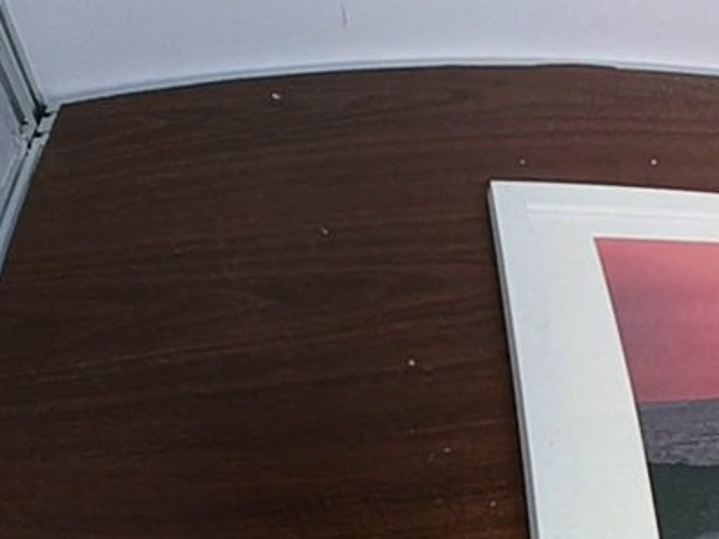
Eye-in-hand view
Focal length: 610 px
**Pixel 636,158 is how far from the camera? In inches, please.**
Pixel 636,158 has a depth from the camera of 17.4 in.

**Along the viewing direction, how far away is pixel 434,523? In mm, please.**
Along the camera's viewing axis, pixel 434,523 is 279 mm out.

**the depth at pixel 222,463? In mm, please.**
Pixel 222,463 lies at roughly 302 mm from the camera.

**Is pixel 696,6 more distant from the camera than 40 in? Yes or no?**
No

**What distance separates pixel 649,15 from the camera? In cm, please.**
Looking through the camera, pixel 649,15 is about 51.3 cm away.

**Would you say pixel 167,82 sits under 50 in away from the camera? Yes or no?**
Yes

